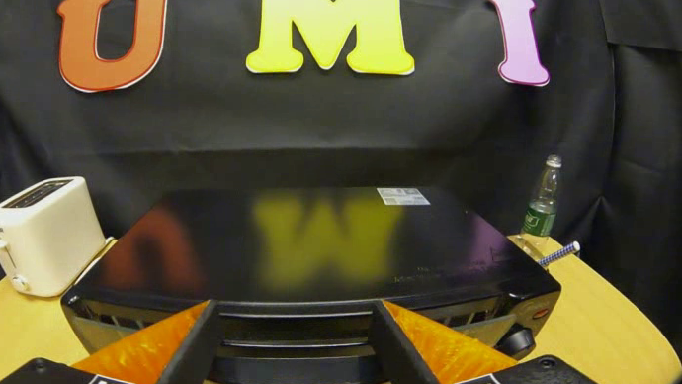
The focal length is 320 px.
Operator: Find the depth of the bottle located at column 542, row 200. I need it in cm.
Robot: ~45.0 cm
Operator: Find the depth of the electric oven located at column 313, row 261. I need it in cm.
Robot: ~19.0 cm
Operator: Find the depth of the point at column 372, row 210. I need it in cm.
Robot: ~27.6 cm
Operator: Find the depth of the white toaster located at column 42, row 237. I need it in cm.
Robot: ~27.6 cm
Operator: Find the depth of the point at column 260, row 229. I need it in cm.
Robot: ~22.9 cm
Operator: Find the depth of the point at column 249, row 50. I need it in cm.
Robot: ~50.0 cm
